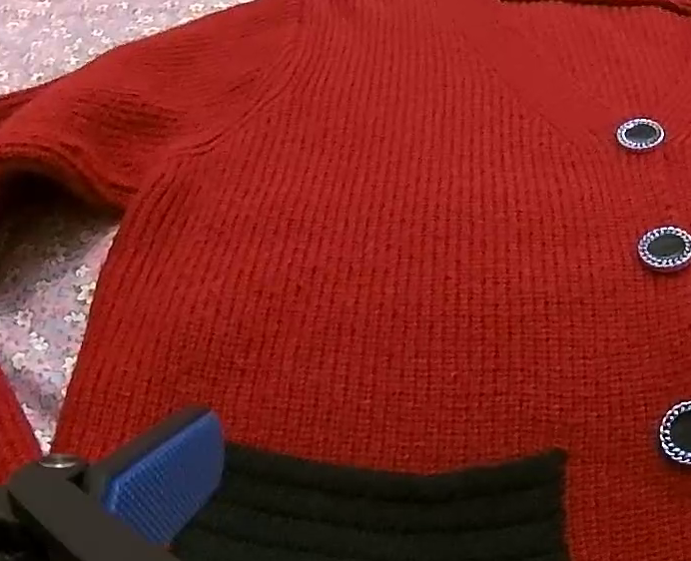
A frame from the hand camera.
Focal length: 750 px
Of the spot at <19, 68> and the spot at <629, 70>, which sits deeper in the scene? The spot at <19, 68>.
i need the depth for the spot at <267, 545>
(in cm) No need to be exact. 22 centimetres.
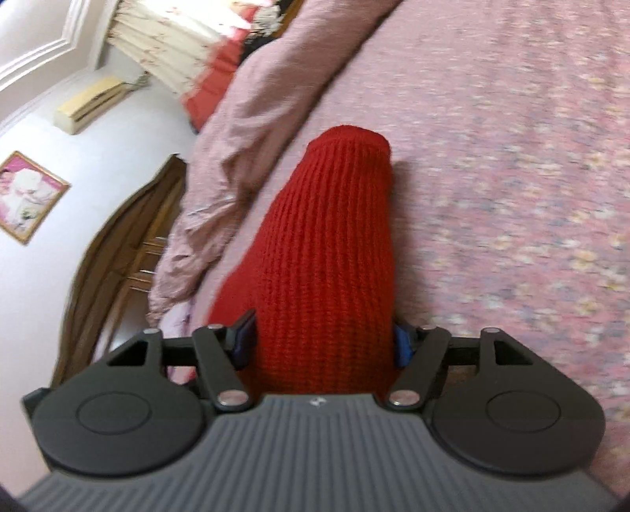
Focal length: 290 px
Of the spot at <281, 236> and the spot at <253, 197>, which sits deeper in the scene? The spot at <253, 197>.
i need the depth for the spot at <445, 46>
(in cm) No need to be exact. 24 centimetres.
